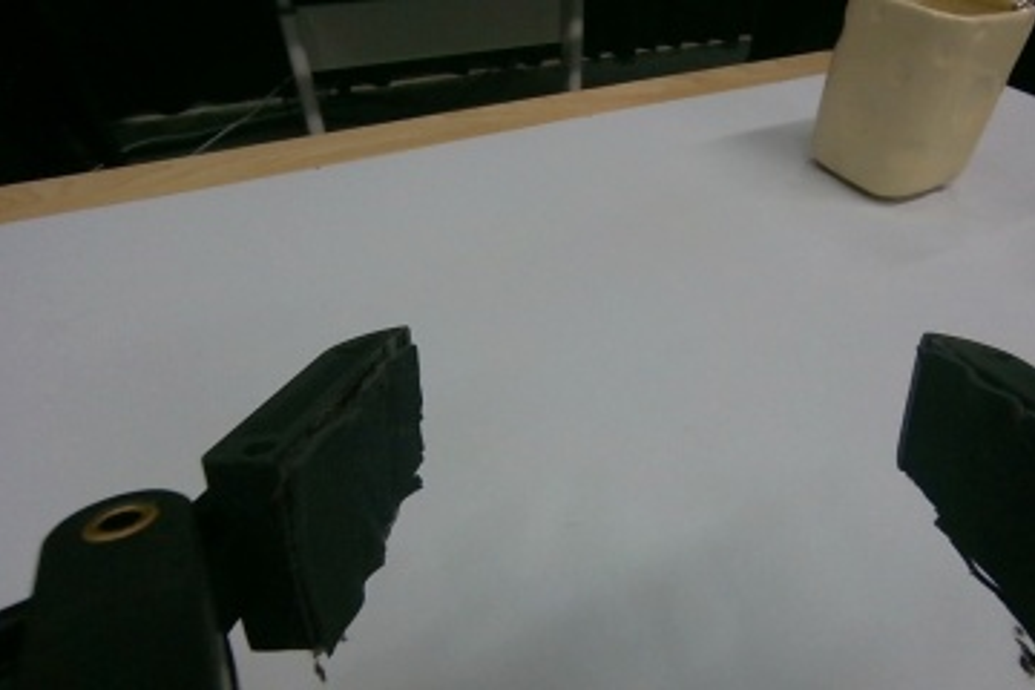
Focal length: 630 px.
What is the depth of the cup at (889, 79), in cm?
37.7
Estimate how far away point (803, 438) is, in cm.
24.8
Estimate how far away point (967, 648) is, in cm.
18.9
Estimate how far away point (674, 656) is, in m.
0.18
